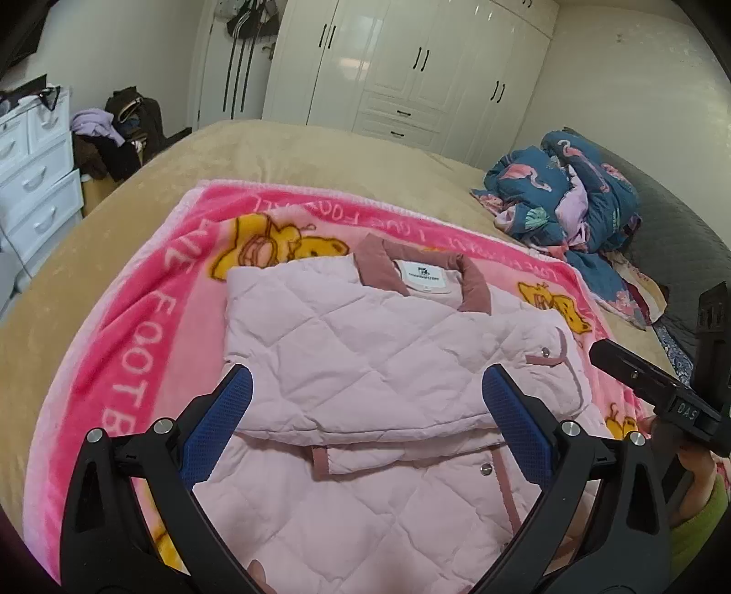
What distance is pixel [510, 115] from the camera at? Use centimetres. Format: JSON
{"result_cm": 210.7}

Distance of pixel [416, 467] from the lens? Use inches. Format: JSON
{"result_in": 8.9}

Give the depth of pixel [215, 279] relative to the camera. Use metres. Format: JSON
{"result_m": 0.355}

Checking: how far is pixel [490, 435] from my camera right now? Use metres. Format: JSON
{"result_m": 0.248}

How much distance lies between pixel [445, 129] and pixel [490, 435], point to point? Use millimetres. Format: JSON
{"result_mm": 2654}

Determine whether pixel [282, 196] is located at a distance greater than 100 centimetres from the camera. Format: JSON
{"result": false}

